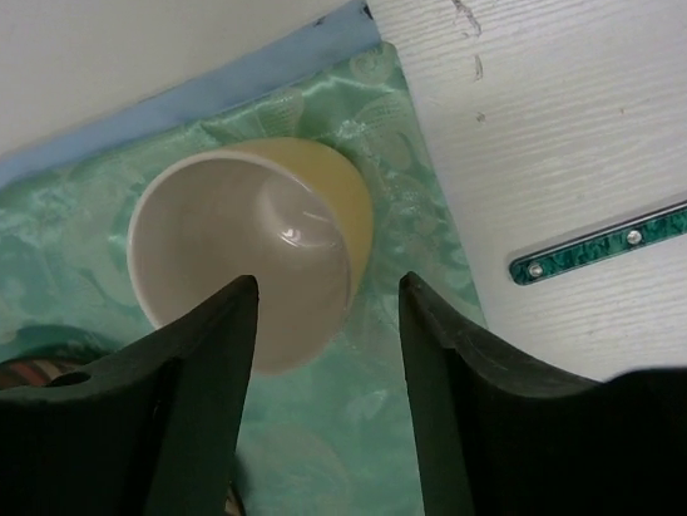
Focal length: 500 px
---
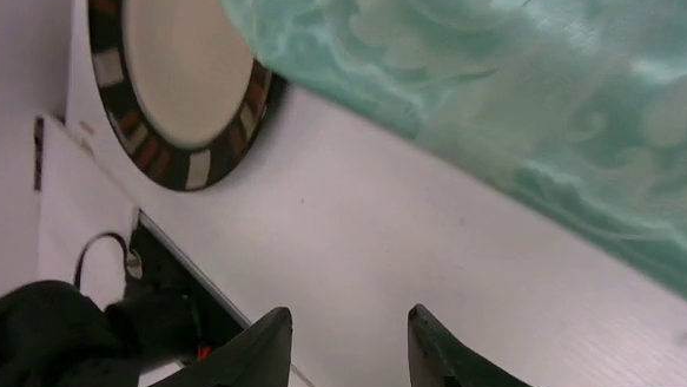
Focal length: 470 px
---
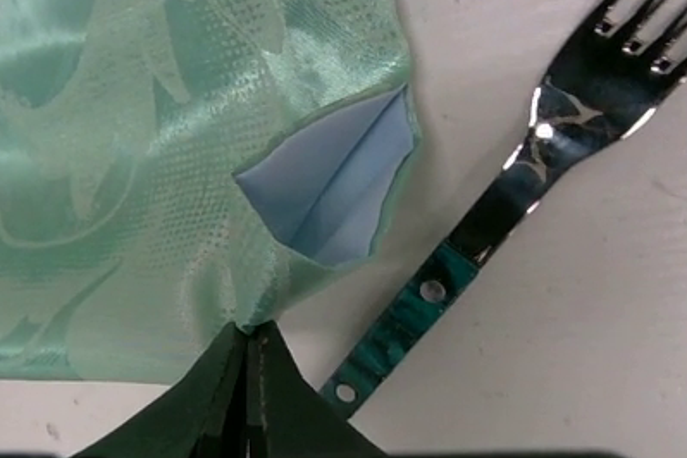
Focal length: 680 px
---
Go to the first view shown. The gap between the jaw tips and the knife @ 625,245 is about 163 mm.
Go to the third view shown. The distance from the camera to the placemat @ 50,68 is 201 mm.
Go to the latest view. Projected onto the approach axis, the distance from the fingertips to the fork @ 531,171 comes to 33 mm.
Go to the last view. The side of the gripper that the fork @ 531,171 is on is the right.
